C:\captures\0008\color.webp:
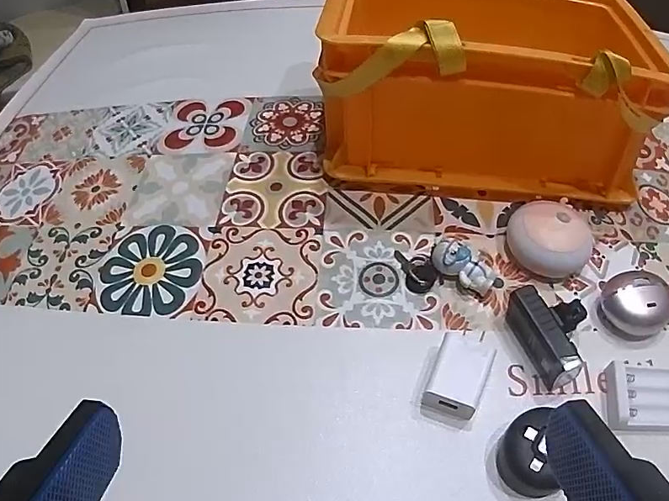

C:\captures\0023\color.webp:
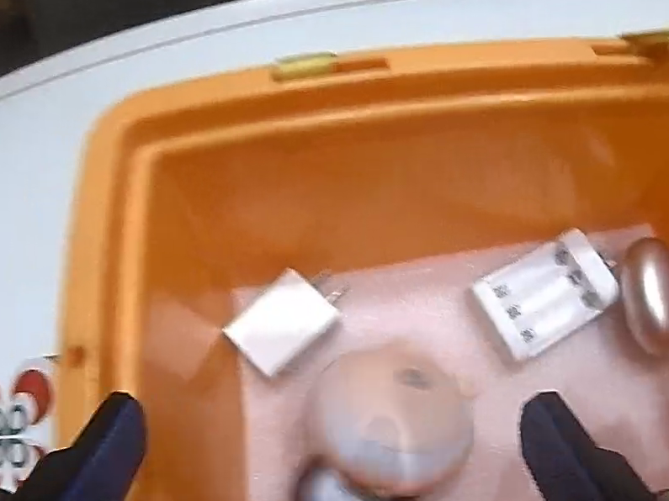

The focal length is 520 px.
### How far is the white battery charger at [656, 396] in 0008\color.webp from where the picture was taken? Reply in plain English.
The white battery charger at [656, 396] in 0008\color.webp has a depth from the camera of 309 millimeters.

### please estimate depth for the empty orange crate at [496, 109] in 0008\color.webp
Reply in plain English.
The empty orange crate at [496, 109] in 0008\color.webp appears at a camera distance of 374 millimeters.

